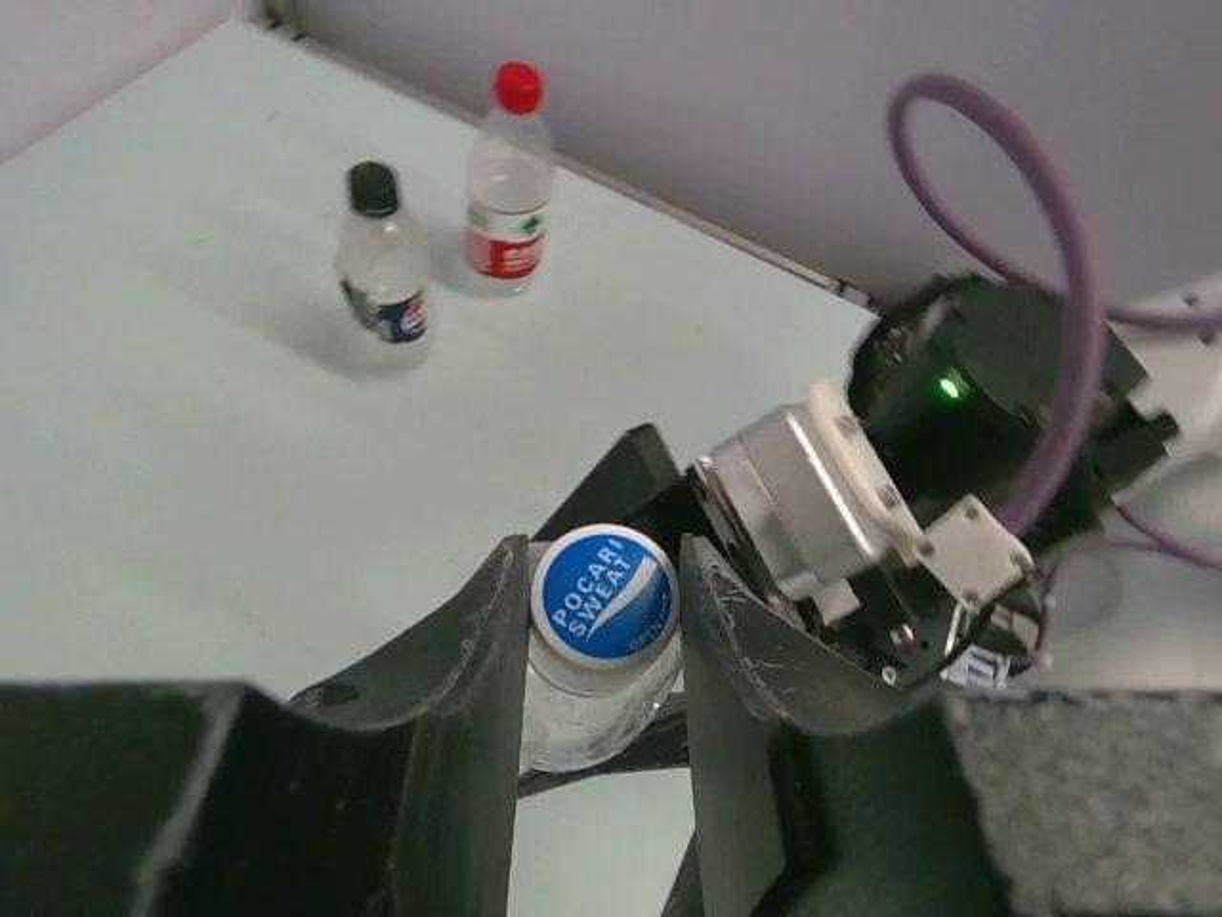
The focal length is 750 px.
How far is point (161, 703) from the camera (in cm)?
3.4
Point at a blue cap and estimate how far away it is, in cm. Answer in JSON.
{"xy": [625, 606], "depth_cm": 10.7}
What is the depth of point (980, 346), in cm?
21.6
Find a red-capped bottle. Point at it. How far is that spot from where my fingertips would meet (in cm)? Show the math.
Where the fingertips would meet: pixel (608, 552), depth ≈ 14.9 cm
Red-capped bottle: pixel (510, 176), depth ≈ 51.8 cm
Forward = object depth - fingertip depth = 51.8 - 14.9 = 36.9 cm
Right of the fingertips ≈ -7.3 cm
Down from the fingertips ≈ -21.8 cm
Distance = √(forward² + right² + down²) = √(36.9² + (-7.3)² + (-21.8)²) = 43.5 cm
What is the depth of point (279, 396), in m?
0.531
